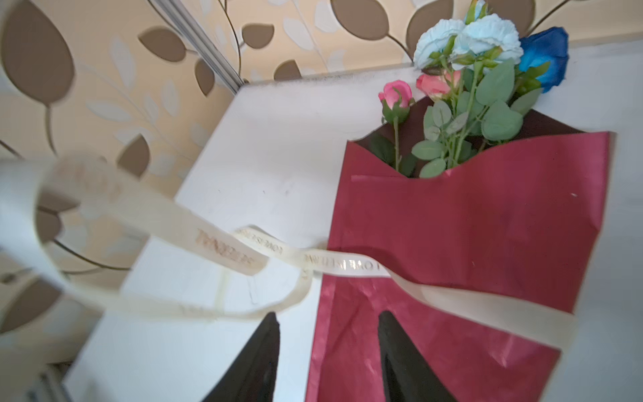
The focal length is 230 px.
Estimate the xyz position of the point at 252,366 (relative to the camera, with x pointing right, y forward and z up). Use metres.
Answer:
(-0.022, 0.064, -0.046)

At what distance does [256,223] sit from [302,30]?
381 mm

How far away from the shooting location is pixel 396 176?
11.88 inches

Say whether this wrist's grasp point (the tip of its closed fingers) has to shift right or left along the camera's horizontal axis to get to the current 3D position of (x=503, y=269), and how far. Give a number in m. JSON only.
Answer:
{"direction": "right", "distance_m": 0.149}

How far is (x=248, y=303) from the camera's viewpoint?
0.33 meters

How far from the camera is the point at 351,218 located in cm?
30.3

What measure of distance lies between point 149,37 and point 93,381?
0.66m

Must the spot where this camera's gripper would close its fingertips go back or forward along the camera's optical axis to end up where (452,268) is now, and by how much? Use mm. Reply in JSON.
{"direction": "forward", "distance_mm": 128}

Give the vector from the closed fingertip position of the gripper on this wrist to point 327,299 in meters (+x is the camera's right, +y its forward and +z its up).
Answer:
(0.000, 0.186, -0.070)

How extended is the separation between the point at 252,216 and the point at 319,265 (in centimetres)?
16.5

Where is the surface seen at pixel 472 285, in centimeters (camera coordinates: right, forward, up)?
(13.1, 20.6, -7.7)

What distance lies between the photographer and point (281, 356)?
281 mm

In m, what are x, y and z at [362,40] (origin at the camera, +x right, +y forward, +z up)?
(0.065, 0.436, 0.283)

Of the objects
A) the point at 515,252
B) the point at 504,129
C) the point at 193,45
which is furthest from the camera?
the point at 193,45

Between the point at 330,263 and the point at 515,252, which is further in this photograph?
the point at 330,263

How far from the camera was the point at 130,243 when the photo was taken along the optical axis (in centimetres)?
54.0

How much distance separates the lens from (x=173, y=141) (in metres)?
0.59

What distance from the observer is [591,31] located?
0.31 meters

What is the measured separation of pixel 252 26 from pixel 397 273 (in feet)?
1.82

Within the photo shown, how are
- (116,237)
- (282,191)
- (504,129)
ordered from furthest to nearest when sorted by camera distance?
(116,237) > (282,191) > (504,129)

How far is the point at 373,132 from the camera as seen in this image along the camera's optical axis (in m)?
0.36

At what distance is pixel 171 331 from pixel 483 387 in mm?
423

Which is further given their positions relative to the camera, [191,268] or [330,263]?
[191,268]

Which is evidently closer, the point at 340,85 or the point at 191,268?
the point at 191,268

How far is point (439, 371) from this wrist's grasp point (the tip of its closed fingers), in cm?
16.6

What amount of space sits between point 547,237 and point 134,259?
2.501ft

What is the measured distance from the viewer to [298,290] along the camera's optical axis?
1.014 feet
